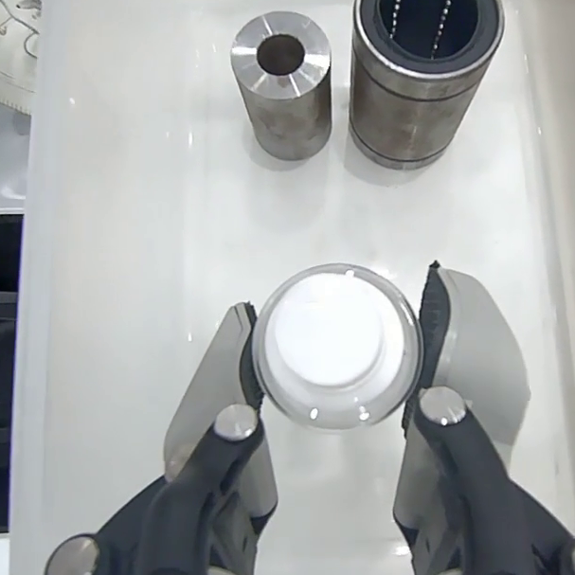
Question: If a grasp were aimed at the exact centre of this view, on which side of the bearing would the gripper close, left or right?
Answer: Left.

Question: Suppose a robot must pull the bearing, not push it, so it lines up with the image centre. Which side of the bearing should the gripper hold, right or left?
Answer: Left.

